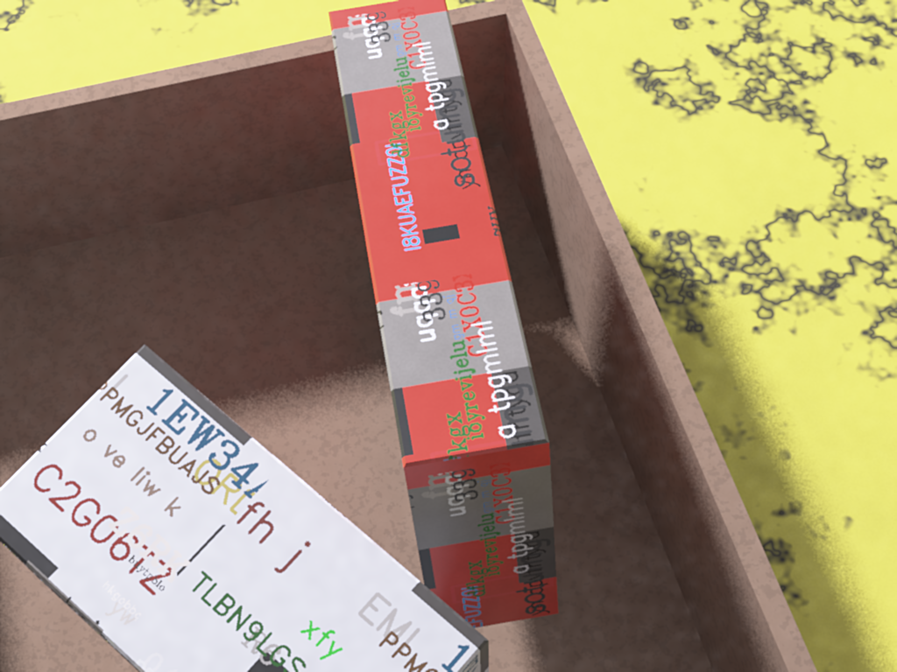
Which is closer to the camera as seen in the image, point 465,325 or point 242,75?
point 465,325

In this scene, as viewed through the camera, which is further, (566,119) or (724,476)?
(566,119)

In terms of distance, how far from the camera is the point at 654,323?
0.53 meters

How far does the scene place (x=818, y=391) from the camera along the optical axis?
606 mm

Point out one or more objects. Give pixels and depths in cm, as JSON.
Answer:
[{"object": "box", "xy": [447, 317], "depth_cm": 45.7}]

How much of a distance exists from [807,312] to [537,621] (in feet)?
0.53

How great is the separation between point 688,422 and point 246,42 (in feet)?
0.94

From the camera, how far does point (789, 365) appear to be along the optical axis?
612 mm

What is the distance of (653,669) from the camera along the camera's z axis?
54.3 cm

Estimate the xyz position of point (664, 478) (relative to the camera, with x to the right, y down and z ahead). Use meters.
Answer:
(0.069, 0.046, 0.546)

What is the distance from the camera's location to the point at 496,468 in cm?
43.5

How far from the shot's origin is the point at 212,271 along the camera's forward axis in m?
0.63

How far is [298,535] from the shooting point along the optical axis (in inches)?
17.51

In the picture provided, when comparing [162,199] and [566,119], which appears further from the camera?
[162,199]

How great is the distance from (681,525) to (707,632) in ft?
0.11

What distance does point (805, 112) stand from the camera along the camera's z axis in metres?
0.68

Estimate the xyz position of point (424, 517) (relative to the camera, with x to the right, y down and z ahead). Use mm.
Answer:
(-6, 48, 448)

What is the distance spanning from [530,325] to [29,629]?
204 millimetres
